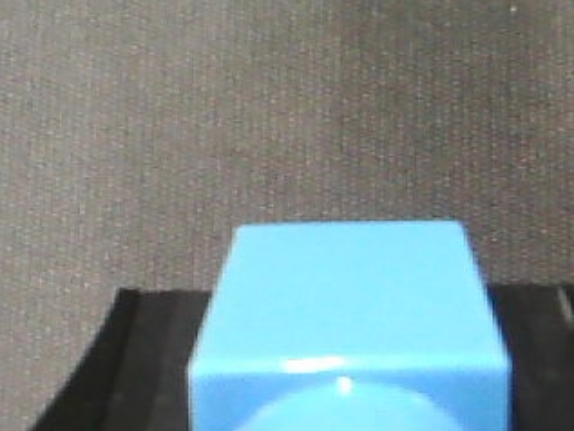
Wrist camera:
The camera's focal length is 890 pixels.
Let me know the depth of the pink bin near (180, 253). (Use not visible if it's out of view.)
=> not visible
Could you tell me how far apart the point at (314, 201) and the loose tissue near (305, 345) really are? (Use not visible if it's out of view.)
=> not visible
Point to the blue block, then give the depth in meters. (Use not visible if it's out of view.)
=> (352, 346), 0.084 m
